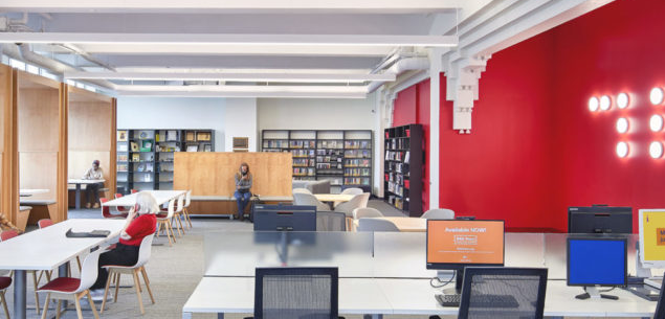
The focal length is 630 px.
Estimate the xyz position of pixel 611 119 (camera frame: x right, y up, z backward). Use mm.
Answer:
(4106, 587, -9331)

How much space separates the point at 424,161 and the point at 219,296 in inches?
402

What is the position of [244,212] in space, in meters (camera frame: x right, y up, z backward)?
(-2.00, -1.21, -14.11)

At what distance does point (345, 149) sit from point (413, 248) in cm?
1597

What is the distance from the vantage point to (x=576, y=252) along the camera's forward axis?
441cm

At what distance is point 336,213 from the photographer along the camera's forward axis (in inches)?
264

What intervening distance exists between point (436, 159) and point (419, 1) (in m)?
3.85

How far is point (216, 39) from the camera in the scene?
7.38m

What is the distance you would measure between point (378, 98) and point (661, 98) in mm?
12908

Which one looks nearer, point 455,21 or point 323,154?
point 455,21

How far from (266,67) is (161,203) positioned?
4.35 m

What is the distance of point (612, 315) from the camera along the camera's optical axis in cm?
382

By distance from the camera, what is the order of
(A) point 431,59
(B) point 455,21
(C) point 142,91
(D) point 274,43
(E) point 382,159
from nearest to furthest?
(D) point 274,43 < (B) point 455,21 < (A) point 431,59 < (C) point 142,91 < (E) point 382,159

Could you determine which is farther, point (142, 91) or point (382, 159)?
point (382, 159)

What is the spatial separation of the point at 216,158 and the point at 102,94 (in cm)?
371

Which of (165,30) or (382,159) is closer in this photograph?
(165,30)

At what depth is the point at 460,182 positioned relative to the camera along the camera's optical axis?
11.3m

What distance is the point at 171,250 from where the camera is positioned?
10086 millimetres

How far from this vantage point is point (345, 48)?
11.1 m

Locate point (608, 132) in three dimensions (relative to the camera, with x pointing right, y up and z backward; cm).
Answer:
(409, 40, -937)

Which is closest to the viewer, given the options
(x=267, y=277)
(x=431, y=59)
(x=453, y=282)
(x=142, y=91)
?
(x=267, y=277)

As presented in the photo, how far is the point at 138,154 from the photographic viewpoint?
20.2 meters

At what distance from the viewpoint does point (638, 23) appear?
8545 millimetres
